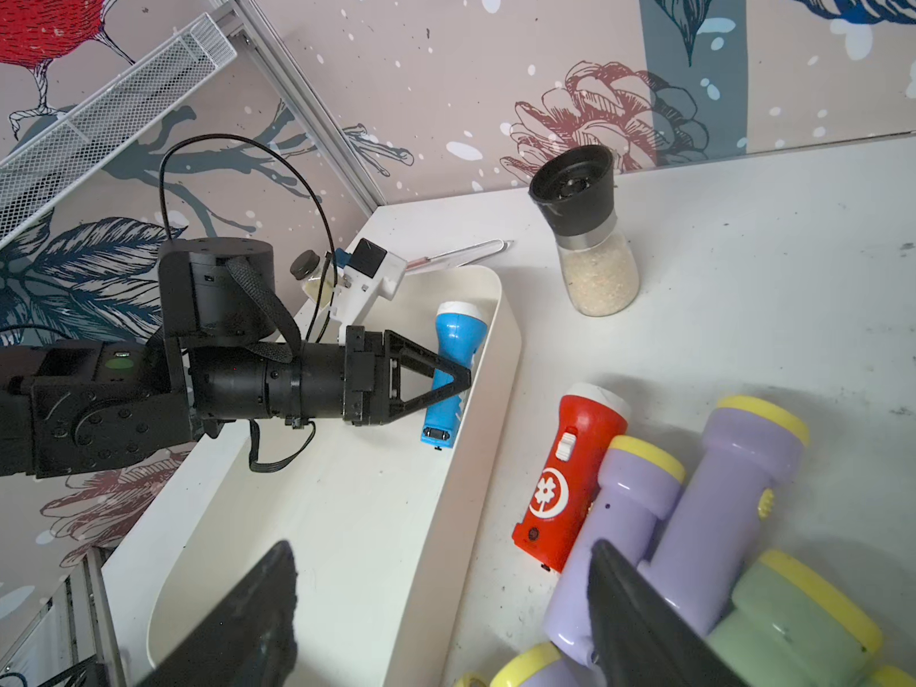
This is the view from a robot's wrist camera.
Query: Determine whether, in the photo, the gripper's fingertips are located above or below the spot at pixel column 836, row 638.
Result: above
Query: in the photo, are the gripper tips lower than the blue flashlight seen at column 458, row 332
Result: yes
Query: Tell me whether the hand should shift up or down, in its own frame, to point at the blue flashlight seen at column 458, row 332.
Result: down
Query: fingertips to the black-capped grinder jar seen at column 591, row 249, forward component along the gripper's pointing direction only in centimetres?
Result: 25.1
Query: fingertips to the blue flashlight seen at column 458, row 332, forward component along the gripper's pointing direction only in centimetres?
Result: 23.4
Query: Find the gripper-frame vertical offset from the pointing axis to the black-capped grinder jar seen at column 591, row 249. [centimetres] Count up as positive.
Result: 0.8
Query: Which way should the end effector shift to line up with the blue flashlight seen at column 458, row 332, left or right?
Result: right
